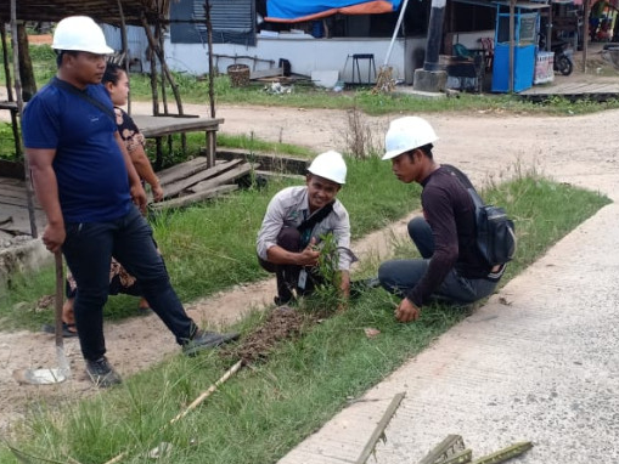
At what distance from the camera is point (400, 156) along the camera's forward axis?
4.42m

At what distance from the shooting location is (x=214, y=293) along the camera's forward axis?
6.21 m

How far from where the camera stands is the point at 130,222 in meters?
4.43

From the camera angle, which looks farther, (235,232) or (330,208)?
(235,232)

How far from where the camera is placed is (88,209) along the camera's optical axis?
4215mm

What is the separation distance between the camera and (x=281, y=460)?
3286 mm

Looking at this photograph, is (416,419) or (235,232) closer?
(416,419)

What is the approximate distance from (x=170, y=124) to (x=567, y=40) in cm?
1866

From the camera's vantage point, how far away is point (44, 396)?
444 cm

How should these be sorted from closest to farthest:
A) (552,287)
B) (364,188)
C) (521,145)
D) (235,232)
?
(552,287)
(235,232)
(364,188)
(521,145)

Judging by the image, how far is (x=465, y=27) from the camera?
70.5 ft

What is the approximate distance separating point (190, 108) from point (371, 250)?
36.3 feet

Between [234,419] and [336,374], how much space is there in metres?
0.64

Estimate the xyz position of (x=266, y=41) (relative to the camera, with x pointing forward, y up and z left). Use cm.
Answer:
(2132, 462, 103)

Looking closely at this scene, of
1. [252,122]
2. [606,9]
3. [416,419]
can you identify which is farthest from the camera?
[606,9]

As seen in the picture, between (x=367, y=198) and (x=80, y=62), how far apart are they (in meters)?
4.40

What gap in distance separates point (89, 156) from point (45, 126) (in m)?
0.26

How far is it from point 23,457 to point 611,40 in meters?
30.8

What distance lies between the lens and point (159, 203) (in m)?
7.67

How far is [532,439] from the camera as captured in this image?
3.41m

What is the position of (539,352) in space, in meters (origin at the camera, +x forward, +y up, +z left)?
(4.28, -0.60, -1.13)

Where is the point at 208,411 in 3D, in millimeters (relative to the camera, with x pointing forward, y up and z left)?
(3779, -773, 434)

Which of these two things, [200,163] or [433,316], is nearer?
[433,316]
